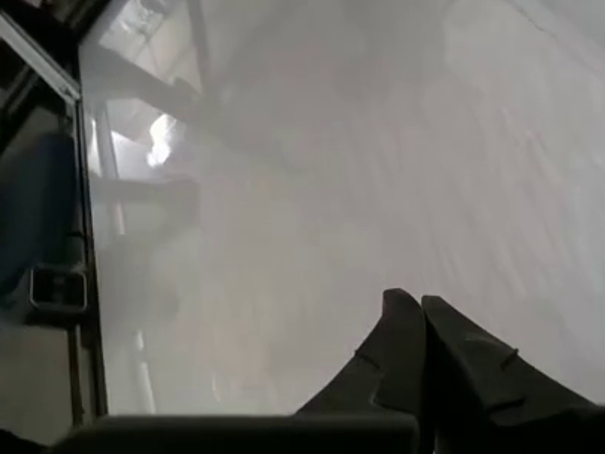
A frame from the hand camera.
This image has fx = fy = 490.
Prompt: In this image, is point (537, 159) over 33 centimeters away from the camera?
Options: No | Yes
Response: No

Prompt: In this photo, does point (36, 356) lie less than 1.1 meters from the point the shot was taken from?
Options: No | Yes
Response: No

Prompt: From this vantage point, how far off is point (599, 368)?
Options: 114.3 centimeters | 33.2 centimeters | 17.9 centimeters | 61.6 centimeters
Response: 17.9 centimeters

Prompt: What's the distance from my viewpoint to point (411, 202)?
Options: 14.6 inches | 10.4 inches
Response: 10.4 inches

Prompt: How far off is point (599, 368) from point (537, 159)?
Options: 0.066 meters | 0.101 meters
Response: 0.101 meters

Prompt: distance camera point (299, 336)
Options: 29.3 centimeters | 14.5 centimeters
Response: 29.3 centimeters

